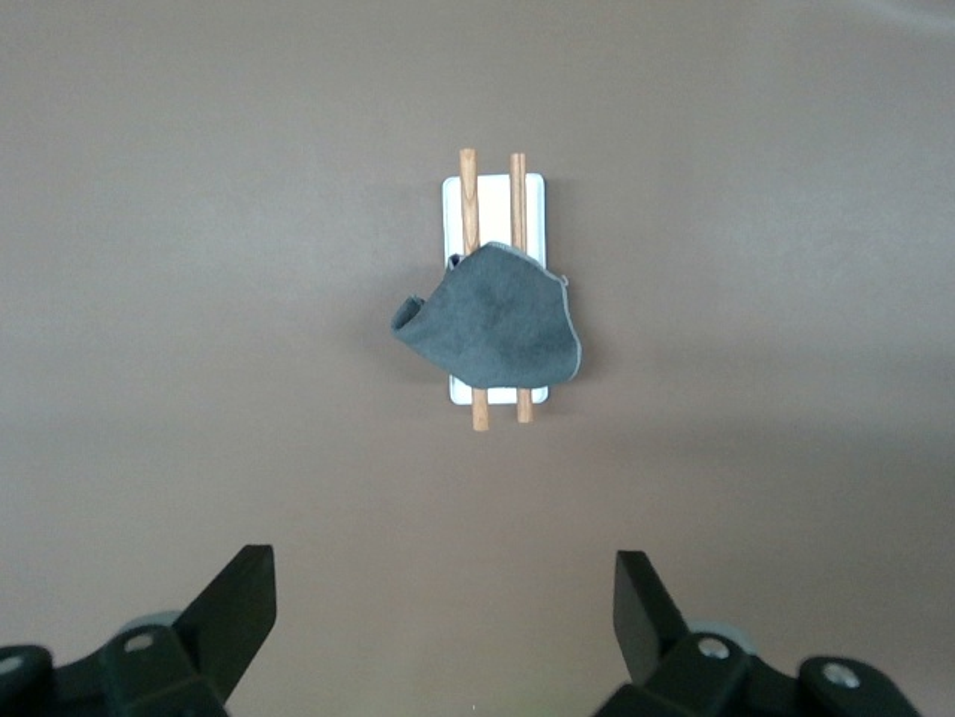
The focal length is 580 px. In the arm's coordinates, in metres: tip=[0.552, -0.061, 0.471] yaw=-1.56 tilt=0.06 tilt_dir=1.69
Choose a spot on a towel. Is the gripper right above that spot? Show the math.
Towel: pixel (493, 327)
Spot straight below the gripper: (499, 381)
Error right in the picture: about 0.000 m
Error up in the picture: about 0.062 m
Picture right, in the arm's axes = (cos(yaw), sin(yaw)) = (cos(-1.56), sin(-1.56)) = (0.011, -1.000)
Picture up, in the arm's axes = (-sin(yaw), cos(yaw)) = (1.000, 0.011)
Move = error right * picture right + error up * picture up = 0.000 * (0.011, -1.000) + 0.062 * (1.000, 0.011) = (0.062, 0.001) m
Target = tip + move = (0.552, -0.061) + (0.062, 0.001) = (0.614, -0.060) m
Distance to move = sqrt(0.062^2 + 0.001^2) = 0.062 m
Lined up (within 0.02 m)? 0.062 >= 0.02, so no
